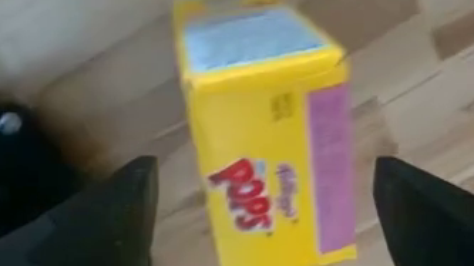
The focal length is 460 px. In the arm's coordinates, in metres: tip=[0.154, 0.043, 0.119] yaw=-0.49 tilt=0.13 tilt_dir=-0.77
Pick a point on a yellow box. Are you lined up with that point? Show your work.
Yellow box: pixel (264, 67)
Going straight down, the gripper lands at: (265, 158)
Gap right in the image ≈ -0.001 m
Gap up in the image ≈ 0.023 m
Image right, in the arm's axes = (cos(yaw), sin(yaw)) = (cos(-0.49), sin(-0.49)) = (0.882, -0.471)
Image up, in the arm's axes = (-sin(yaw), cos(yaw)) = (0.471, 0.882)
Move = gap right * image right + gap up * image up = -0.001 * (0.882, -0.471) + 0.023 * (0.471, 0.882) = (0.010, 0.021) m
Target = tip + move = (0.154, 0.043) + (0.010, 0.021) = (0.164, 0.064) m
Length of the move = sqrt(0.010^2 + 0.021^2) = 0.023 m
Lined up (within 0.02 m)? 0.023 >= 0.02, so no
